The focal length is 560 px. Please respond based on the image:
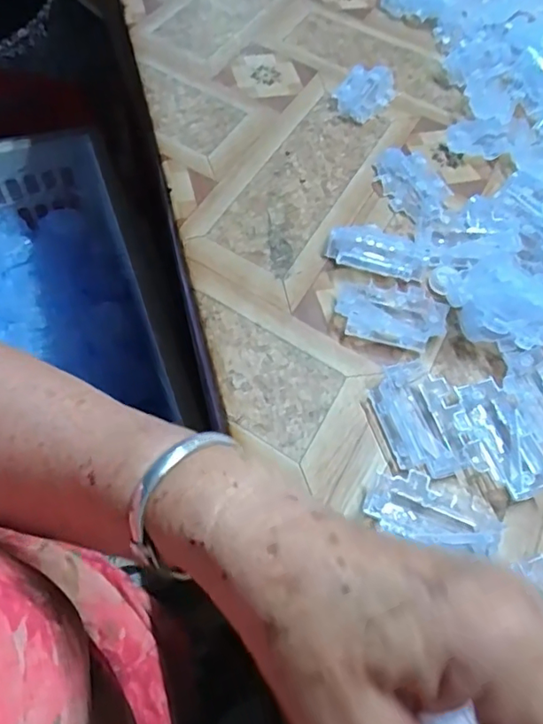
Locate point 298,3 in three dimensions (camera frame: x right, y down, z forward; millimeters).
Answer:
(26, -348, 544)

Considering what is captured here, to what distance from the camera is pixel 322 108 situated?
467mm

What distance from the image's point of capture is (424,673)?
0.471 feet

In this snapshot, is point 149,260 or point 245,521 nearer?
point 245,521

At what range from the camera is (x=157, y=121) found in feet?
1.470

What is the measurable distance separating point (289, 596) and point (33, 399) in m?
0.146

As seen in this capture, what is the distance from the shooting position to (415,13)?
21.17 inches

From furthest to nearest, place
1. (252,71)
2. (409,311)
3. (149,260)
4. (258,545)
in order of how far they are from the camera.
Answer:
(149,260)
(252,71)
(409,311)
(258,545)

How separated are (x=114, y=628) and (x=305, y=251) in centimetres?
28.6

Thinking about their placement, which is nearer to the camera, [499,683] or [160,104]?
[499,683]

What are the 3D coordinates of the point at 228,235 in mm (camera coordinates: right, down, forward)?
(-30, -89, 393)

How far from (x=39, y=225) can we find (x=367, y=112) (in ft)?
2.050

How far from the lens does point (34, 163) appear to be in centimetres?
86.7

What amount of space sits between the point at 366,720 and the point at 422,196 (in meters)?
0.353

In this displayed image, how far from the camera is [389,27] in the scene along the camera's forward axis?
54.3 cm

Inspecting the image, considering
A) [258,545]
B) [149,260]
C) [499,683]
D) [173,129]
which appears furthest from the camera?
[149,260]

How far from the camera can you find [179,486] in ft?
0.629

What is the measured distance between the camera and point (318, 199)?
16.42 inches

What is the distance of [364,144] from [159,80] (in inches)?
7.11

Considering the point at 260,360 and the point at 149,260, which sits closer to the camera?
the point at 260,360

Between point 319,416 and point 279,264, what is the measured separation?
117 mm

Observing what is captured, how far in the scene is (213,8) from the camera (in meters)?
0.531

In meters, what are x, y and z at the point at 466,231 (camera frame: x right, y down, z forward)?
(0.138, -0.092, 0.397)
